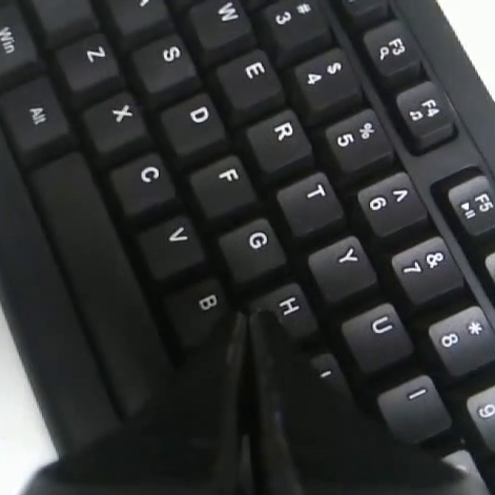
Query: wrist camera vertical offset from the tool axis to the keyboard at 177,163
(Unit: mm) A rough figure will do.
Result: 42 mm up
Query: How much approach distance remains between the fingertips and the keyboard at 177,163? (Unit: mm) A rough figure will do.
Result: 37 mm
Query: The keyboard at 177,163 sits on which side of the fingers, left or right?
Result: left
